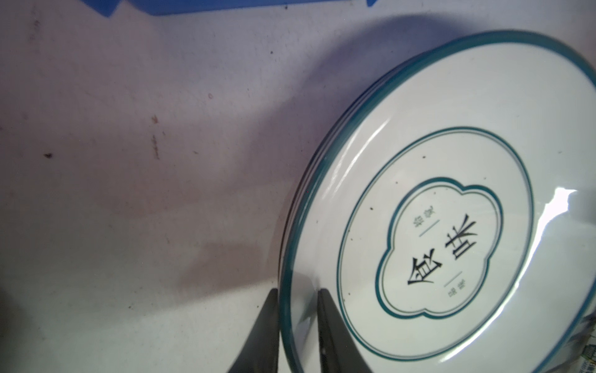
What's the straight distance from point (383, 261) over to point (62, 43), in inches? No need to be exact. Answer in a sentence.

The vector from point (383, 261) to point (62, 43) has a length of 6 inches.

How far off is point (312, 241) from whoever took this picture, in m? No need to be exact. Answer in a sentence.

From where the picture was taken, point (312, 241) is about 0.09 metres away.

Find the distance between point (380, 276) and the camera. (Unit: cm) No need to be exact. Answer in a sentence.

The z-distance from the camera to point (380, 276) is 11 centimetres.

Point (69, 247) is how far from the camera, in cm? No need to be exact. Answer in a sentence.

Looking through the camera, point (69, 247) is about 9 centimetres away.

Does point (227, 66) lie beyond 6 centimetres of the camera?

yes

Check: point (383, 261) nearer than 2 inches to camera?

no

